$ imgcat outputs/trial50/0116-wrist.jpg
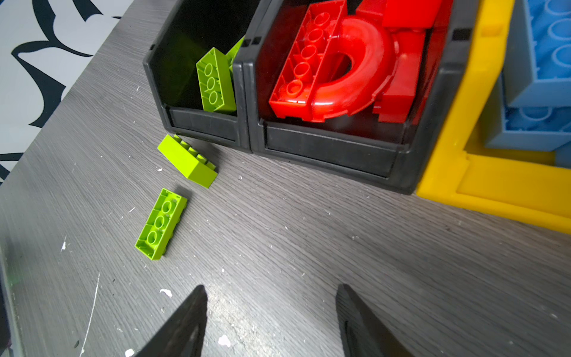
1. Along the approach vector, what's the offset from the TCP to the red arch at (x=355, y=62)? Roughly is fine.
11 cm.
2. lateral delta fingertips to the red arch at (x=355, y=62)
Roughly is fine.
Right 7 cm.
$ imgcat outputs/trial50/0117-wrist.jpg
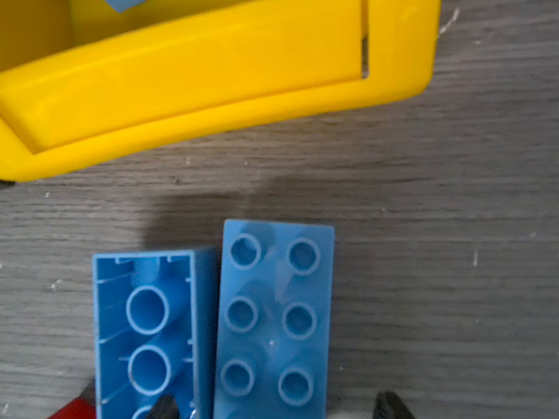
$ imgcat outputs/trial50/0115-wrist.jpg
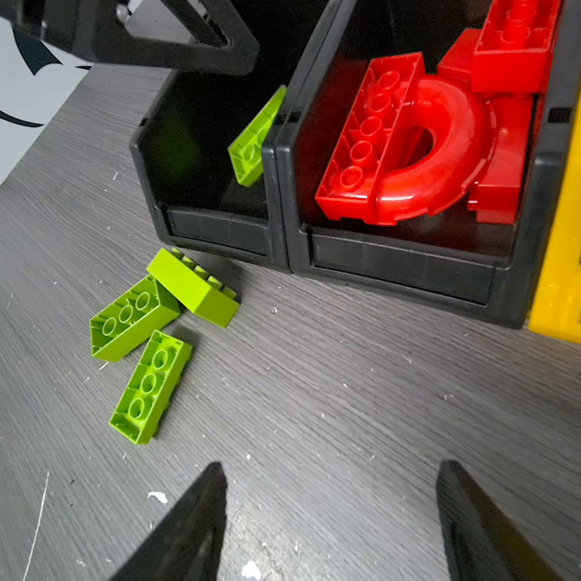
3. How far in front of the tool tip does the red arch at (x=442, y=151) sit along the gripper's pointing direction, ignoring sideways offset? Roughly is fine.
12 cm.
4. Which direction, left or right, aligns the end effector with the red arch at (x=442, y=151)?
Right.
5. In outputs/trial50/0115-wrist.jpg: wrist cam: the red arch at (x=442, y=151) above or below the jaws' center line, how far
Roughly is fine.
Up 7 cm.
